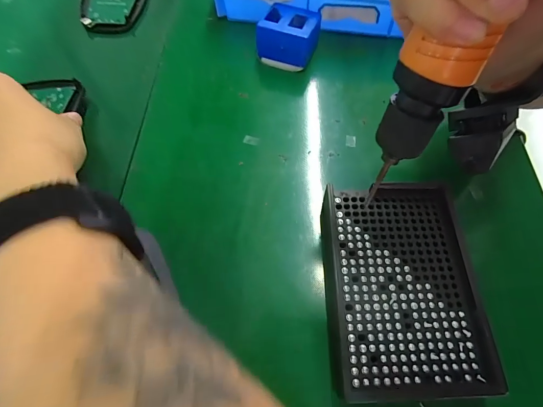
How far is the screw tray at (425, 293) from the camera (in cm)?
20.3
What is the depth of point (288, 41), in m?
0.28
